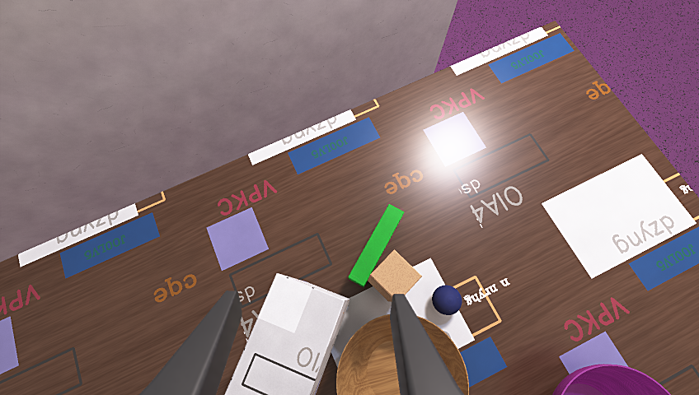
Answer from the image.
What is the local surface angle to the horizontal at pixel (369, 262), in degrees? 0 deg
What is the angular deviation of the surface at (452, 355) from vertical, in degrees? 25 deg
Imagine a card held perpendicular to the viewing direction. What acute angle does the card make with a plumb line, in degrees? 74 deg
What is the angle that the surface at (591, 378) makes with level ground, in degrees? 55 deg
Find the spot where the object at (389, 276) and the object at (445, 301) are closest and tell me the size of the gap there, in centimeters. 3.4 cm
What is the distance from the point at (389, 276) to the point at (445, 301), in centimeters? 11.6 cm
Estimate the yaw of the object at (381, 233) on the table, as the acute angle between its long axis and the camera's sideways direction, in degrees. 60 deg
